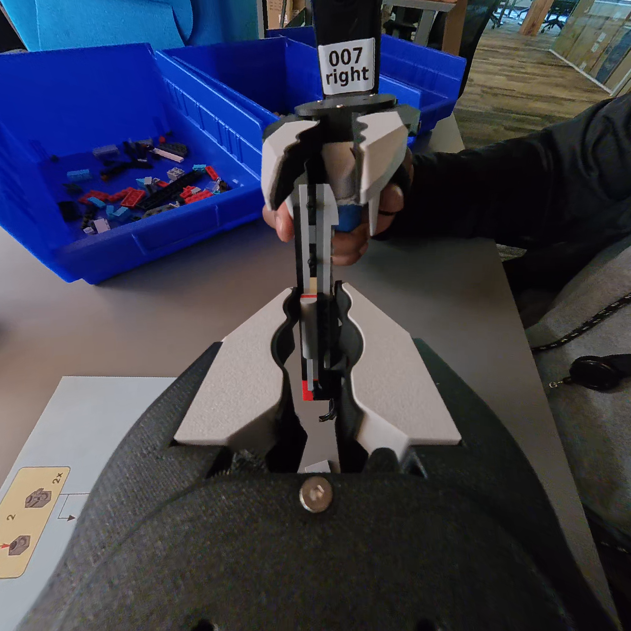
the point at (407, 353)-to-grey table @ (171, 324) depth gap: 0.147 metres.
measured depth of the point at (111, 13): 0.360 metres.
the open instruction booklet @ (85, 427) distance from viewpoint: 0.183 metres.
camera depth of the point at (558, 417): 0.257 metres.
